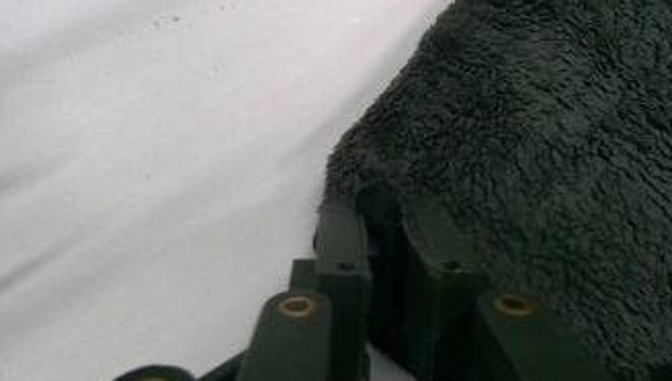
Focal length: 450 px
the spot at pixel <449, 48> distance from the spot at pixel <302, 136> (centimetres): 5
the spot at pixel <449, 48> depth estimate (centimetres): 13
the spot at pixel <101, 214> depth value (centimetres): 11
farther target (the spot at pixel <402, 209>, the spot at pixel <44, 56>): spot at pixel <44, 56>
depth reading for the spot at pixel <384, 214> (centimetres): 10
the spot at pixel <402, 209>–the spot at pixel <101, 214> distance (centimetres): 8
camera-to-spot at pixel <531, 212> distance (centimetres): 11
the spot at pixel <384, 214> distance from the spot at pixel <44, 56> (centimetres): 11
